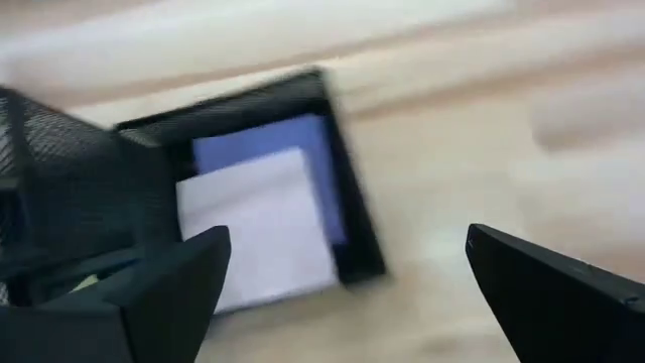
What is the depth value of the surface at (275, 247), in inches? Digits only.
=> 7.2
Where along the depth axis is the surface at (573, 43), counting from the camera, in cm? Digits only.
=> 21.4
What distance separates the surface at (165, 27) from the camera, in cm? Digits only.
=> 21.6
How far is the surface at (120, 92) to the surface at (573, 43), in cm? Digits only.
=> 29.9
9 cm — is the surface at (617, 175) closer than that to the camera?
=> No
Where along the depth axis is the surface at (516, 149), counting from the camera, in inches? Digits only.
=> 8.0
